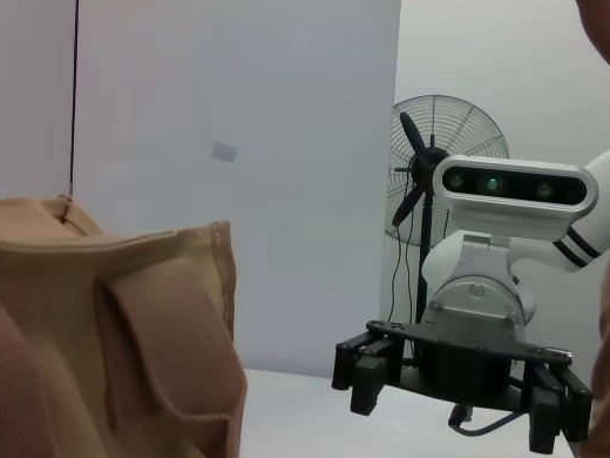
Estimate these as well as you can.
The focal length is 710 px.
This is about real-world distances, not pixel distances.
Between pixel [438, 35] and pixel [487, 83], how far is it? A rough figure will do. 0.2 m
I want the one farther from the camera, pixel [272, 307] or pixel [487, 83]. pixel [487, 83]
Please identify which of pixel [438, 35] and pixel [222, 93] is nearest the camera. pixel [222, 93]
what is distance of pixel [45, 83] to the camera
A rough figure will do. 0.9 m
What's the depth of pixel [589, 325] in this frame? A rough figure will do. 2.5 m
